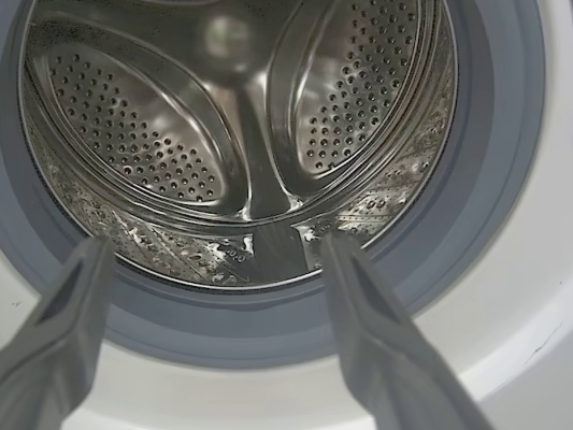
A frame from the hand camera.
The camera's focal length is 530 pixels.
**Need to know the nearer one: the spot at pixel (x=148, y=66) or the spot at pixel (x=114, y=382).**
spot at pixel (x=114, y=382)

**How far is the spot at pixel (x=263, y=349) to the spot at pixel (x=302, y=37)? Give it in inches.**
16.9

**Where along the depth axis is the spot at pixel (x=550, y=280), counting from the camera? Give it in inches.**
14.9

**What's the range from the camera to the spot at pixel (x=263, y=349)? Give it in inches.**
15.2

